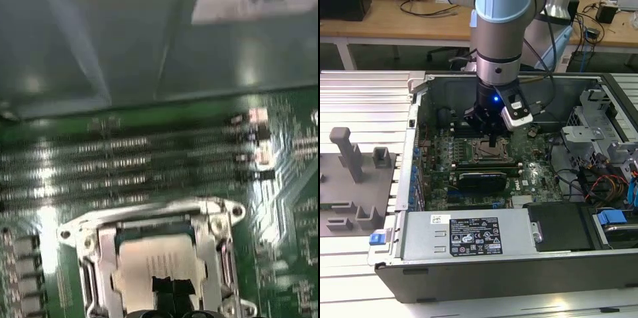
Of the two, the surface at (48, 26) and the pale square cpu at (154, 264), the one nearest the camera is the surface at (48, 26).
Between the surface at (61, 137) and the surface at (70, 22), the one more in the foreground is the surface at (70, 22).
The distance between the camera and the surface at (181, 88) comes out to 6 in.
Measured from the camera, the surface at (244, 135) is 7 in away.
